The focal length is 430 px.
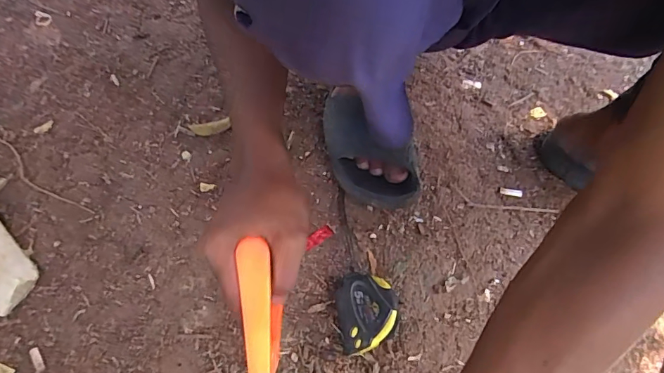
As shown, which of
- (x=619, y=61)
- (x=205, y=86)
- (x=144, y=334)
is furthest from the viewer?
(x=619, y=61)

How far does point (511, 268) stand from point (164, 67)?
21.24 inches

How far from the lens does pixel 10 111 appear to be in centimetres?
58.4

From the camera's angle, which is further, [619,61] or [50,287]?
[619,61]

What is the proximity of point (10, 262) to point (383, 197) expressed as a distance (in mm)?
412

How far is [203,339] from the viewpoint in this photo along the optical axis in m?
0.453

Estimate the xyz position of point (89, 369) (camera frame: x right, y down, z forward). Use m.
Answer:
(-0.248, 0.188, 0.434)

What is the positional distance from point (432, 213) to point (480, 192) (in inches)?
2.83

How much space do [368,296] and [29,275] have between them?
1.189 ft

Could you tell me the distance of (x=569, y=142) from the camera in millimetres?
561

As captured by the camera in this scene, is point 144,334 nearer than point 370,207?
Yes

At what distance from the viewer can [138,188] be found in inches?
21.09

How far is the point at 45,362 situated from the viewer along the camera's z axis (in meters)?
0.436

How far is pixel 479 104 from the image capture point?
628 millimetres

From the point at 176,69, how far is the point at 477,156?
1.441 feet

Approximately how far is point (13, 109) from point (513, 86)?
705mm

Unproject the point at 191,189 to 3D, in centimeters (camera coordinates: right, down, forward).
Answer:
(-17.5, 0.4, 54.0)

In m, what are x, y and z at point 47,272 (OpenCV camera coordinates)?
(-0.319, 0.097, 0.478)

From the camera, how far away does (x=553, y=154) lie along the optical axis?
58.2cm

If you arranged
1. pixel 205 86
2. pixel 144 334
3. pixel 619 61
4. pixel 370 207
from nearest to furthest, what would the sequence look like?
pixel 144 334
pixel 370 207
pixel 205 86
pixel 619 61

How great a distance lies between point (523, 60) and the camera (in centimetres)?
67.6

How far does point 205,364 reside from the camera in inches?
17.46

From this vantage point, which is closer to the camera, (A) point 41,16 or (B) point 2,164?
(B) point 2,164
